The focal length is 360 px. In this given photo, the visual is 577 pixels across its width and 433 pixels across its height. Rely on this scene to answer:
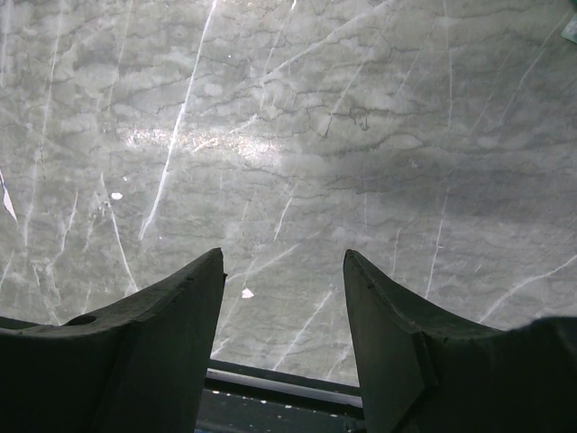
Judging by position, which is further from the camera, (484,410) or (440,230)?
(440,230)

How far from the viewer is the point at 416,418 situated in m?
0.066

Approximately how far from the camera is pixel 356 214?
0.204m

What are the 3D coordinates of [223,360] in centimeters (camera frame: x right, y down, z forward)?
(-5.7, 11.5, 28.0)

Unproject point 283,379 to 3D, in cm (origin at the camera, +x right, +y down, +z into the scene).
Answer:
(-0.9, 13.0, 27.9)

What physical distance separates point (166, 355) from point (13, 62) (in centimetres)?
21.0

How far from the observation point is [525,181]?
0.591ft

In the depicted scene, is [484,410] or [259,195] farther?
[259,195]

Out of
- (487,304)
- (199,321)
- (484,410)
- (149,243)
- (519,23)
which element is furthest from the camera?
(149,243)

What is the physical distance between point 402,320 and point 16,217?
0.283m

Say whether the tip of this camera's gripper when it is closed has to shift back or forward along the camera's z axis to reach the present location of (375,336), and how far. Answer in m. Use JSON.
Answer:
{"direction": "back", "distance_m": 0.062}

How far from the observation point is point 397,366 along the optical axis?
0.070 metres

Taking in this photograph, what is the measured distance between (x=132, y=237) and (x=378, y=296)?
0.649 feet

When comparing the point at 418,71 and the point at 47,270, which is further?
the point at 47,270

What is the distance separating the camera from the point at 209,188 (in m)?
0.213

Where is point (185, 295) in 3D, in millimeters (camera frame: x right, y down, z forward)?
(-30, 22, 97)

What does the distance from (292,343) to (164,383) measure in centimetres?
18.5

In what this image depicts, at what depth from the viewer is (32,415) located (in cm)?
4.7

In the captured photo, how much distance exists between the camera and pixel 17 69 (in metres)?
0.200

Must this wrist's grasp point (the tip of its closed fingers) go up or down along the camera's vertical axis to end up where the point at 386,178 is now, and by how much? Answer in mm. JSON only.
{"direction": "up", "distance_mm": 38}

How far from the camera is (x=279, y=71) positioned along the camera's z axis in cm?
17.7

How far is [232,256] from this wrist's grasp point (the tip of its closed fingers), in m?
0.091

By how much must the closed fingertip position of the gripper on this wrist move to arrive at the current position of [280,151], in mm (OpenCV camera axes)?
(-3, -53, 46)

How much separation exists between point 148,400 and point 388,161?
0.506 ft

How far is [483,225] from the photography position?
19.4 cm

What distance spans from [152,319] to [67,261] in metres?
0.230

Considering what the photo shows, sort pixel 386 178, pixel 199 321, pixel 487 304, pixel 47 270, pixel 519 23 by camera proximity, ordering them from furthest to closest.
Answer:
pixel 47 270 > pixel 487 304 > pixel 386 178 > pixel 519 23 > pixel 199 321
